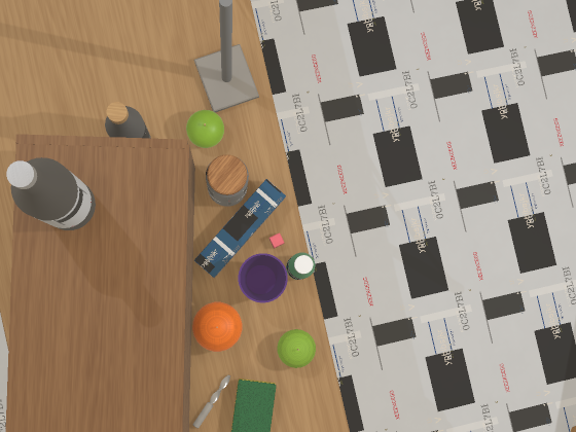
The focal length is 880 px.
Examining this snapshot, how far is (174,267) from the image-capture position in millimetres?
1293

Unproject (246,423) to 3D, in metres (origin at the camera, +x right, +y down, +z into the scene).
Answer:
(-0.070, 0.350, 1.471)

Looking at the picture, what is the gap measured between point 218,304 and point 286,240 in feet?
0.566

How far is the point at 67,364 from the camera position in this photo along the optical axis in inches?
49.94

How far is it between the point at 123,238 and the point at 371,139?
117.6 centimetres

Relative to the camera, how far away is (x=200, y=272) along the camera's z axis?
4.988 ft

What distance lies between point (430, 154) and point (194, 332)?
1105 millimetres

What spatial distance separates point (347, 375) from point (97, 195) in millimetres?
1164

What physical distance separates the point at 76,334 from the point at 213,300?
11.89 inches

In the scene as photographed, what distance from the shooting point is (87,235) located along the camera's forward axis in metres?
1.289

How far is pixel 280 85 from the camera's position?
234.5cm

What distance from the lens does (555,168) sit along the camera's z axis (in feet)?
7.785

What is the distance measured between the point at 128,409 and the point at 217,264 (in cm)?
31.6

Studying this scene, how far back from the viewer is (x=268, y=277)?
4.998 ft

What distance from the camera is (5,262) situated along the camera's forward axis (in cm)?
150.0

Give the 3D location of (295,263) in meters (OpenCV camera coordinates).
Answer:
(0.012, 0.077, 1.420)

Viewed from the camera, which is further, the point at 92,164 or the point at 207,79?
the point at 207,79

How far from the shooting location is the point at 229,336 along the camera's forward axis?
1.443 metres

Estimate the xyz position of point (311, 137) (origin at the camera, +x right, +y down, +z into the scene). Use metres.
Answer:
(0.061, -0.208, 2.336)
